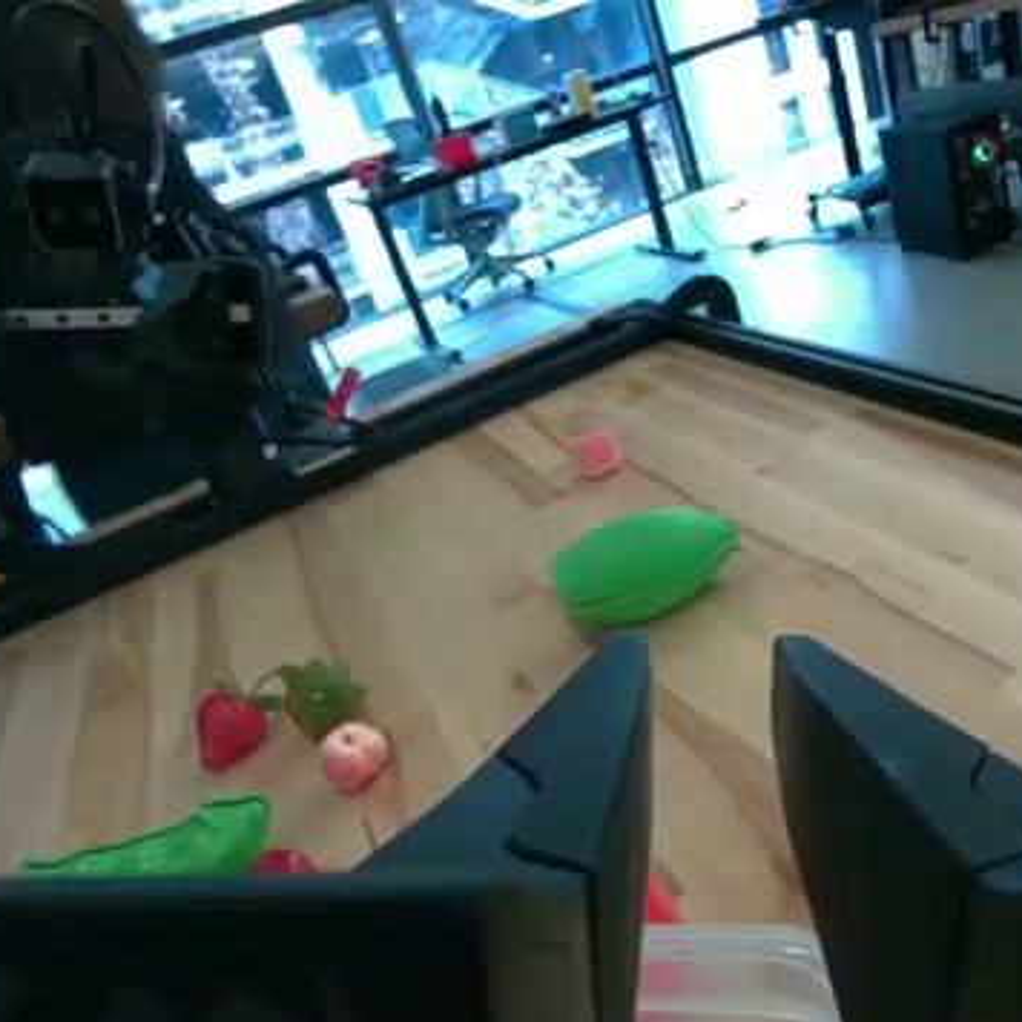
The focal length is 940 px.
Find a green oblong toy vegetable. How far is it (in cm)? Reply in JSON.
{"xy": [644, 558], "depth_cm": 44.3}
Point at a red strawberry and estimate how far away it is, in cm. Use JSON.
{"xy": [231, 719], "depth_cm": 44.7}
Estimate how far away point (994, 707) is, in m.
0.33
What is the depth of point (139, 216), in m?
0.51
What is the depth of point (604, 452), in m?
0.62
